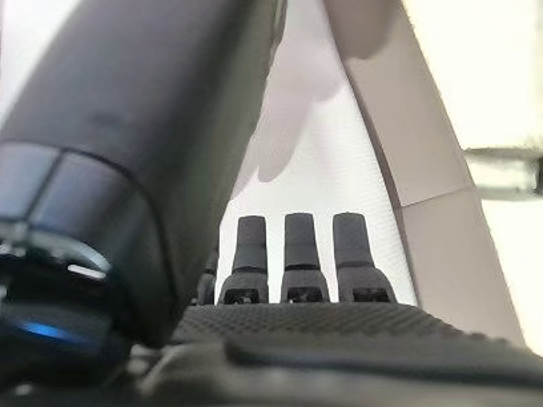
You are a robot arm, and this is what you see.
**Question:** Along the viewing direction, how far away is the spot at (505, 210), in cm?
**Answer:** About 73.8 cm from the camera.

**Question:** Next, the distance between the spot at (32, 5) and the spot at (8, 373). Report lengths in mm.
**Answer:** About 313 mm apart.

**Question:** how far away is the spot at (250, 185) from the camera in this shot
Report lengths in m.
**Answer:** Approximately 0.284 m.

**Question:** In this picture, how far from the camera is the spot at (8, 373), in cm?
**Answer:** Estimated at 4.9 cm.

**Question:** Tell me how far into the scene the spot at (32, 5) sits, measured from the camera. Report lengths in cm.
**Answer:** Somewhere near 27.6 cm.

